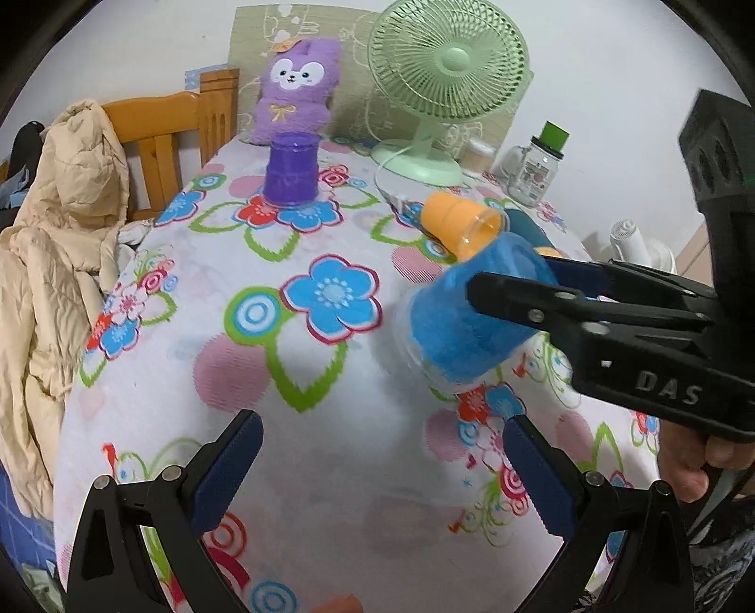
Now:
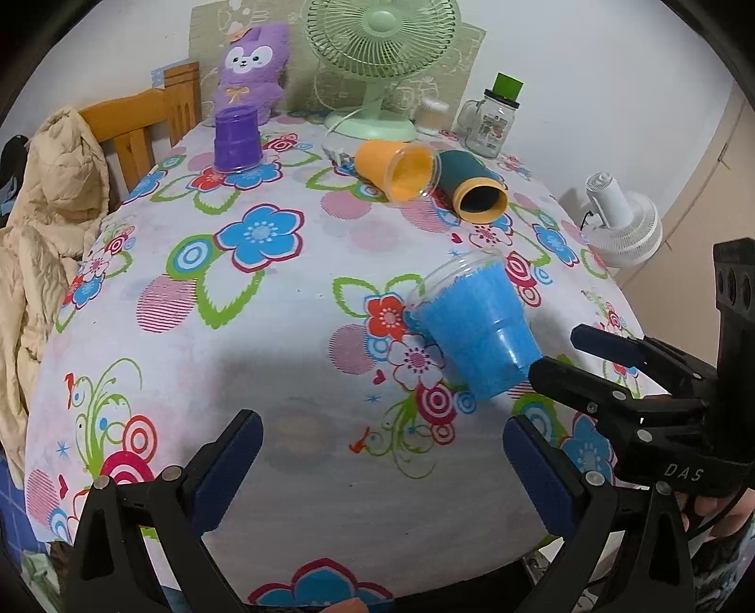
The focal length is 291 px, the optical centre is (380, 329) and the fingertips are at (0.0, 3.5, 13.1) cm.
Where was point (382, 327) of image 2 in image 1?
[470, 412]
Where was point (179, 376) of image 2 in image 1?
[264, 469]
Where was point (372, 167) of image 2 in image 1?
[441, 225]
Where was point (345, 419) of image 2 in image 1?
[444, 504]
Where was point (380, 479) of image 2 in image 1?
[473, 552]
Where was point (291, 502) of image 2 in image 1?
[400, 582]
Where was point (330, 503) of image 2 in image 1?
[433, 578]
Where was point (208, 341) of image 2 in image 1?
[294, 427]
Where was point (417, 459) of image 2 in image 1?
[501, 530]
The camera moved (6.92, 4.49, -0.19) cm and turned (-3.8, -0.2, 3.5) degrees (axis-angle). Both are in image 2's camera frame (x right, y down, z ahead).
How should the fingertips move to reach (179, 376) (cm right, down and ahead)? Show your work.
Match in image 1: (264, 469)
Lens distortion: too large to triangulate
Depth by eye ~ 15.6 cm
Right of the camera ~ -13.2 cm
Down from the camera ~ 3.1 cm
From the fingertips = (right, down, depth) - fingertips = (-13.2, 3.1, 15.6) - (0.0, 3.5, 13.1) = (-13.2, -0.4, 2.5) cm
If I closed now, would that point be between the fingertips? no
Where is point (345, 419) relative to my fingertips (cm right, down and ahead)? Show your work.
Match in image 1: (444, 504)
Lens distortion: too large to triangulate
Depth by eye ~ 16.7 cm
Right of the camera ~ -2.1 cm
Down from the camera ~ 5.4 cm
From the fingertips = (right, down, depth) - fingertips = (-2.1, 5.4, 16.7) - (0.0, 3.5, 13.1) = (-2.1, 1.9, 3.6) cm
If I closed now, would that point be between the fingertips? no
